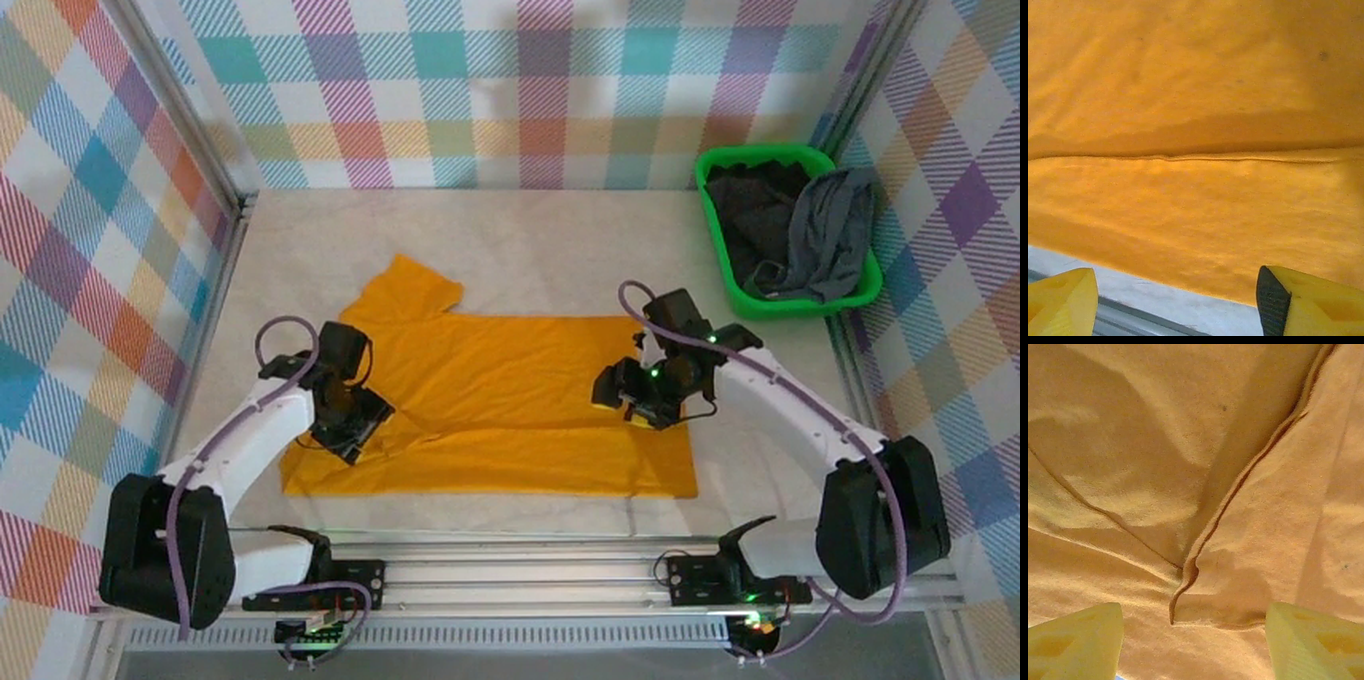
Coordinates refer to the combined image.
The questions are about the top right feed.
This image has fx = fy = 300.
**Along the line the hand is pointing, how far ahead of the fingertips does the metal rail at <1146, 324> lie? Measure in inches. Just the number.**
5.2

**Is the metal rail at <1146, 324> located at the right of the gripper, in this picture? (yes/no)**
no

